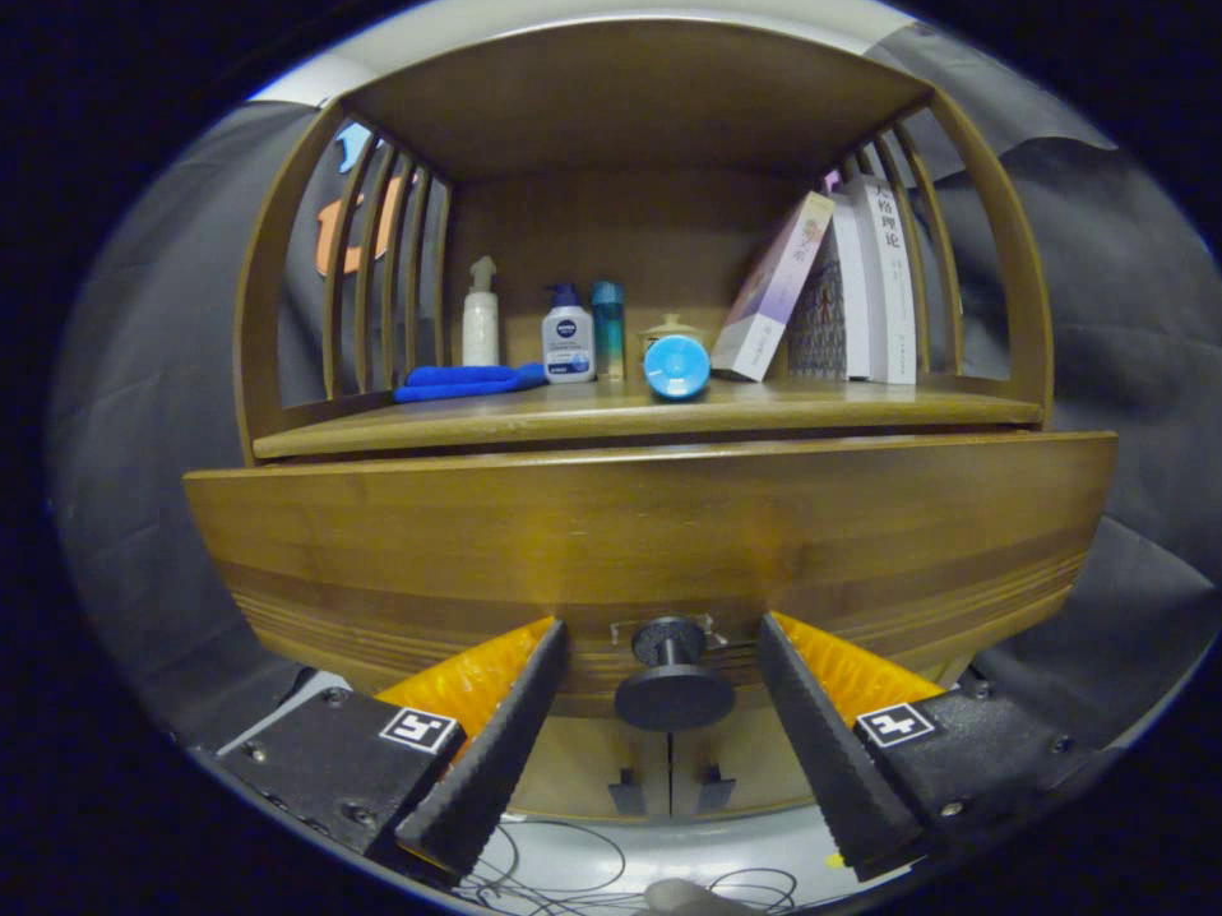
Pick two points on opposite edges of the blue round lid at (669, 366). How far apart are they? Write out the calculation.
True size ≈ 3.0 cm
Endpoints: (643, 366), (709, 366)
Apparent size = 709 - 643 = 66 px
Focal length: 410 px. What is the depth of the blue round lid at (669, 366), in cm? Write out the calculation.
Distance from the camera = focal length × true size / apparent size = 410 × 3.0 / 66 = 18.6 cm
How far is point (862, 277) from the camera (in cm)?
33.3
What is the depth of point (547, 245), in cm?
45.9
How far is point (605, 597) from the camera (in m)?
0.139
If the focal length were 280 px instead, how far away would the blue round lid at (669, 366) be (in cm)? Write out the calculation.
Distance from the camera = focal length × true size / apparent size = 280 × 3.0 / 66 = 12.7 cm
